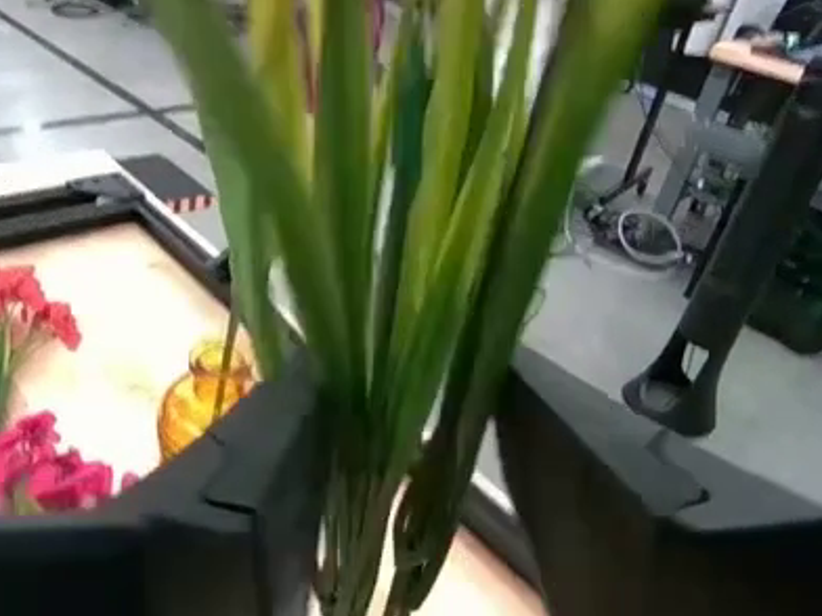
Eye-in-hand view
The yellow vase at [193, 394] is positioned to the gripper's left.
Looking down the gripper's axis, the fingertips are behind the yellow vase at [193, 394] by 23 cm.
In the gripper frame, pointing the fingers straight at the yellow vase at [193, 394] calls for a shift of 10 cm to the left and 14 cm down.
